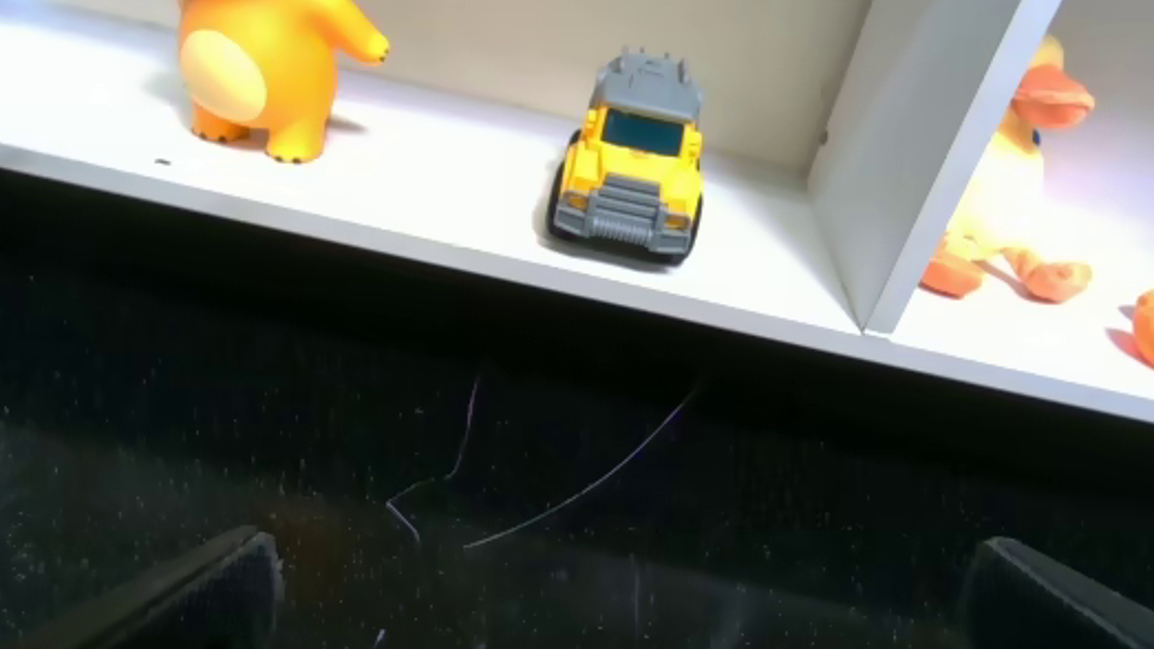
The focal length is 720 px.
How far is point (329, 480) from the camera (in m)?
0.297
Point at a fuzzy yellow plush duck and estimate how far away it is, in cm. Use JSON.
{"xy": [998, 208], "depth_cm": 33.5}
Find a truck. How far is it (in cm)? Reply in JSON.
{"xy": [625, 195], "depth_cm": 26.9}
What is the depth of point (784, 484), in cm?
34.3
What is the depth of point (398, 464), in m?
0.311
